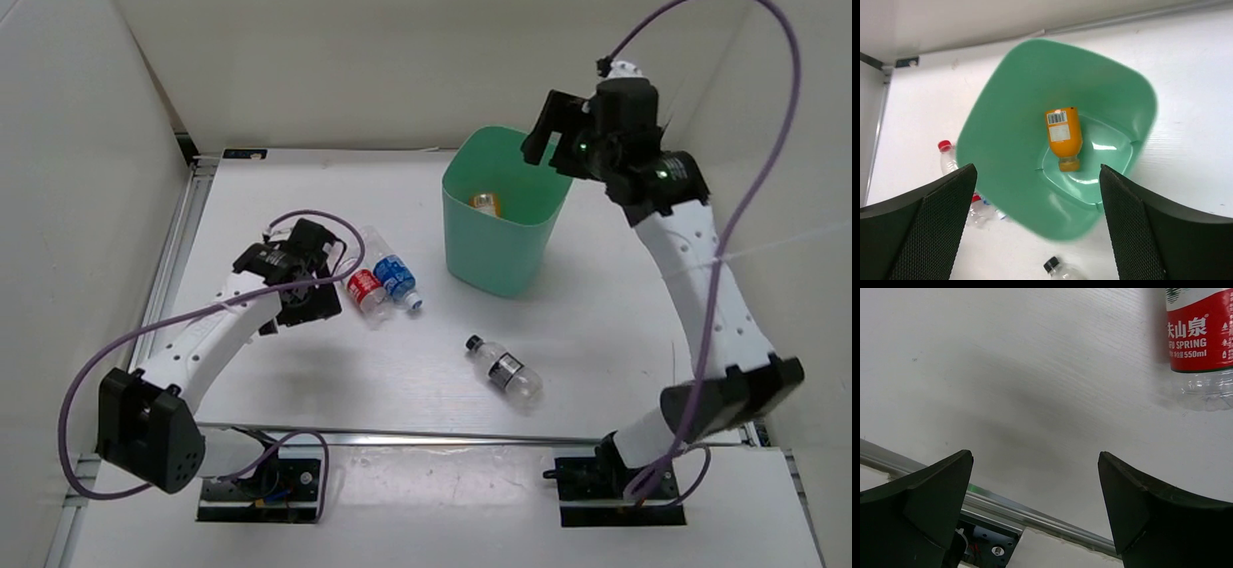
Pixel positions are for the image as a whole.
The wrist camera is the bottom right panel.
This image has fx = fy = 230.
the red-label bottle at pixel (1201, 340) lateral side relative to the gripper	Right
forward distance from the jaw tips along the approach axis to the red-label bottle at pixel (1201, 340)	3.1 in
